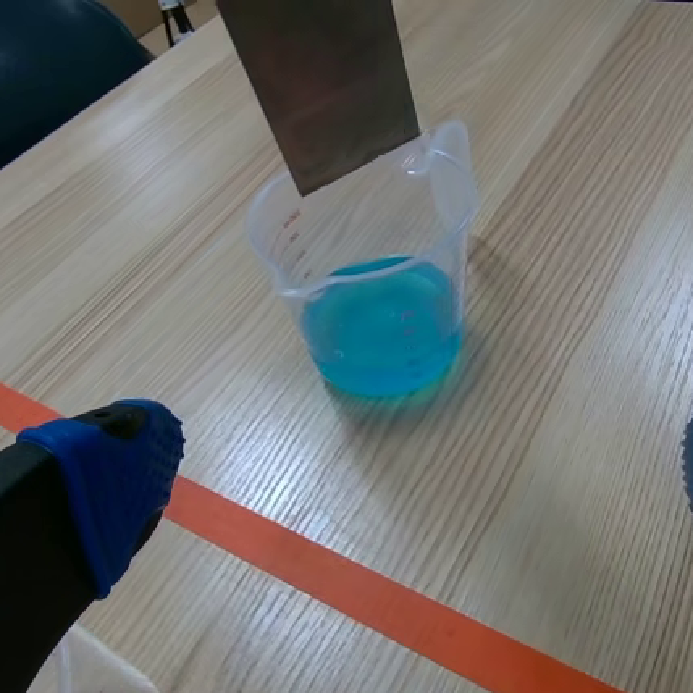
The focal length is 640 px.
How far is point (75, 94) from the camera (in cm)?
58.7
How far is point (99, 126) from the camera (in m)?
0.53
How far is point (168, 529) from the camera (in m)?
0.27
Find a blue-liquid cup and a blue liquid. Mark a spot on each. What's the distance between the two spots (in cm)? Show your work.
Blue-liquid cup: pixel (365, 254), depth ≈ 32.3 cm
Blue liquid: pixel (383, 335), depth ≈ 26.0 cm
Difference across the image ≈ 4.9 cm
Depth difference = 32.3 - 26.0 = 6.3 cm
Straight-line distance = √(difference across the image² + depth difference²) = √(4.9² + 6.3²) = 8.0 cm
